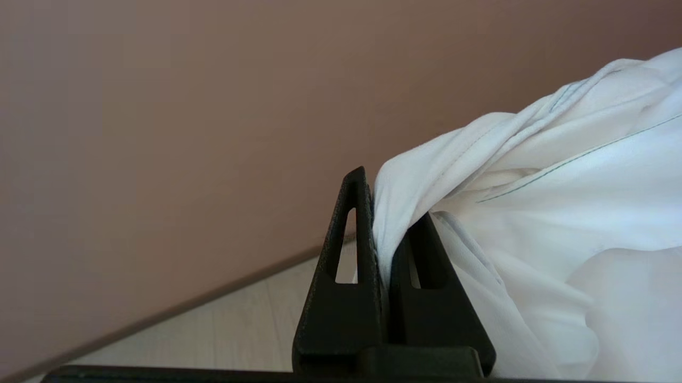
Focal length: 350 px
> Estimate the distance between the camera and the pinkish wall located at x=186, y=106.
Around 77.1 centimeters
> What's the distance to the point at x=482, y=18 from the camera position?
Around 89.2 centimeters
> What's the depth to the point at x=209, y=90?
Around 75.9 centimeters
